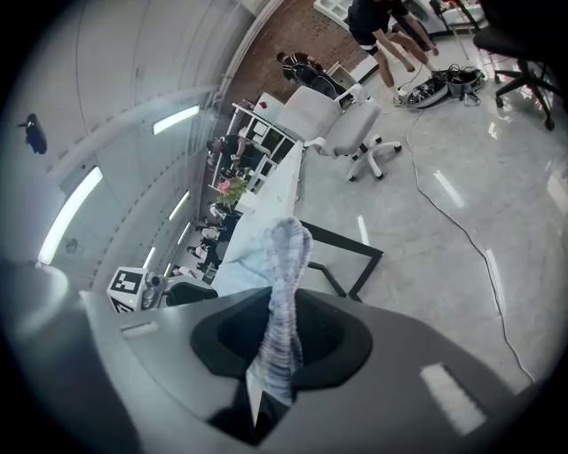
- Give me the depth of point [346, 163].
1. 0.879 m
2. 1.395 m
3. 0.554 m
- 2. 1.395 m
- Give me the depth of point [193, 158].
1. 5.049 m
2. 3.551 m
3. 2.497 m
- 2. 3.551 m
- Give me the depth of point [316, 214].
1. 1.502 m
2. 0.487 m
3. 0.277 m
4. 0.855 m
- 1. 1.502 m
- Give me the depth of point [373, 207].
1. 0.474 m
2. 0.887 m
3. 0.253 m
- 2. 0.887 m
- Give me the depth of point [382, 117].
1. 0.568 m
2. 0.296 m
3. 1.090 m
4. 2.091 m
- 3. 1.090 m
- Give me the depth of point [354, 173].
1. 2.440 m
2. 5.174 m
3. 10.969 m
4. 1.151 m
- 4. 1.151 m
